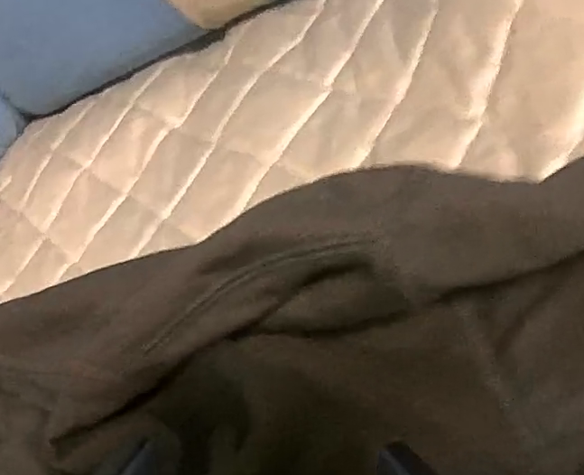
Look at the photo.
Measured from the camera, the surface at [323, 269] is 8 inches away.
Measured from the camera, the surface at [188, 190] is 13 inches away.
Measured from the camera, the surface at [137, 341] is 9 inches away.
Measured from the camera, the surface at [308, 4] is 14 inches away.
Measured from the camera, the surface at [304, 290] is 8 inches away.
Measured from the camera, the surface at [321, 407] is 7 inches away.
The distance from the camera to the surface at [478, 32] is 10 inches.
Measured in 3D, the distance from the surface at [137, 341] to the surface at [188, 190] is 5 inches.
